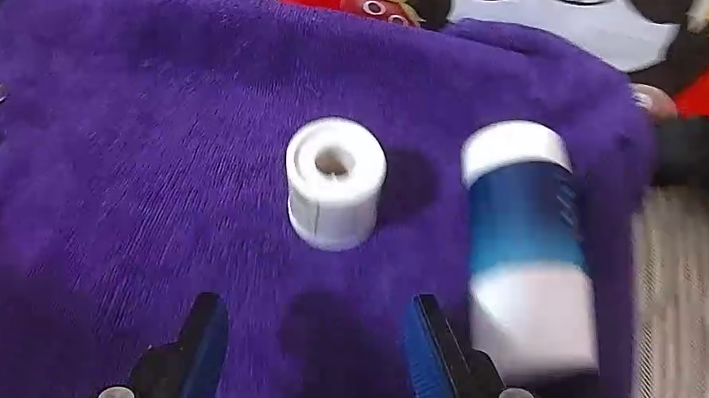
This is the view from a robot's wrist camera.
Cutting a strip off one side of this photo to lose the blue-and-white bottle at (525,246) but keep the white spool, which side should I cut, right or left?
=> Right.
Suppose the image is rotated so its right edge becomes the top edge. Would the blue-and-white bottle at (525,246) be below or above the white spool?
=> Above.
Measuring distance in pixels from the image's bottom edge, which of the white spool or the blue-and-white bottle at (525,246) is closer?
=> The blue-and-white bottle.
Going from the bottom of the image toward the top, which do you get to later: the blue-and-white bottle at (525,246) or the white spool?
=> The white spool.
